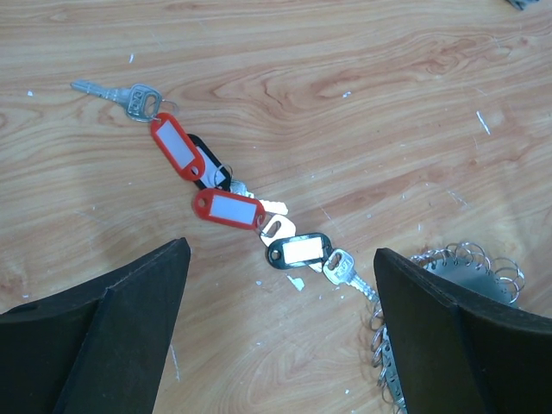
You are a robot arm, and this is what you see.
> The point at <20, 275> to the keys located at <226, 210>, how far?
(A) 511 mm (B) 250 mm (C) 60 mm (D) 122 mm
D
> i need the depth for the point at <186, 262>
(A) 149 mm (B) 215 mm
A
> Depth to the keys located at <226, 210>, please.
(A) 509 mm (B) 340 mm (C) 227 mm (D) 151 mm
C
